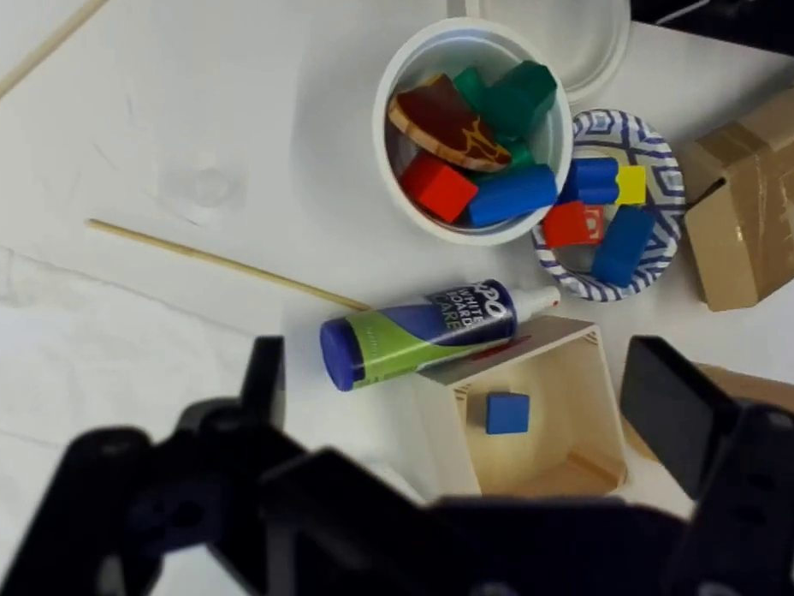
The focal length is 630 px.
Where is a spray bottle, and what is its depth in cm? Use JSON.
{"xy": [420, 330], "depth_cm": 42.8}
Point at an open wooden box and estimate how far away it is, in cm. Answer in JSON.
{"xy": [543, 408], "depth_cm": 51.3}
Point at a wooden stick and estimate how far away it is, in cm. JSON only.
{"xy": [228, 265], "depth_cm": 43.8}
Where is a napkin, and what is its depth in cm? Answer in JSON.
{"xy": [65, 390], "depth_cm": 41.4}
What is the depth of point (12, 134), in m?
0.40
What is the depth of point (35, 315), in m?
0.41
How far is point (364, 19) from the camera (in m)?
0.46
